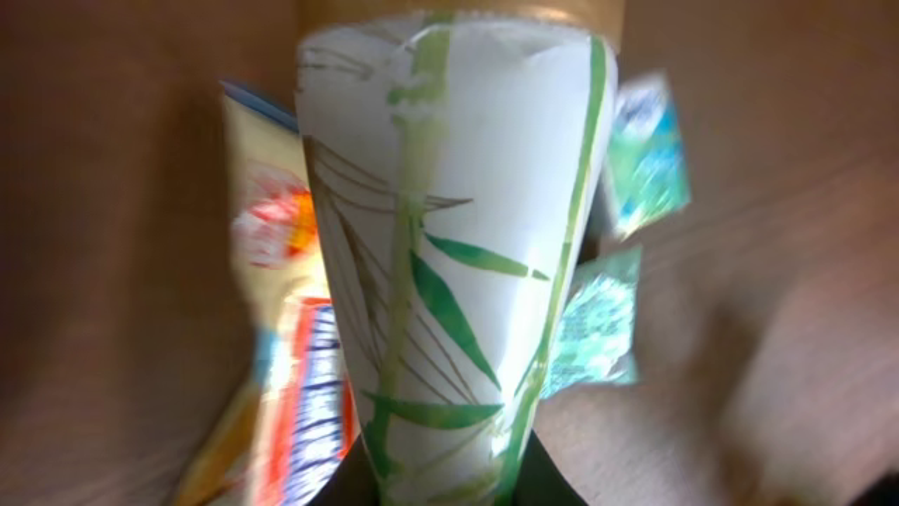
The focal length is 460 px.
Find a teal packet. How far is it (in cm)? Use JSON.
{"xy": [644, 184], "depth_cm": 24.5}
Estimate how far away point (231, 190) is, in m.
0.201
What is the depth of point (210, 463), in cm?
21.2
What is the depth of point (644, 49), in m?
0.273
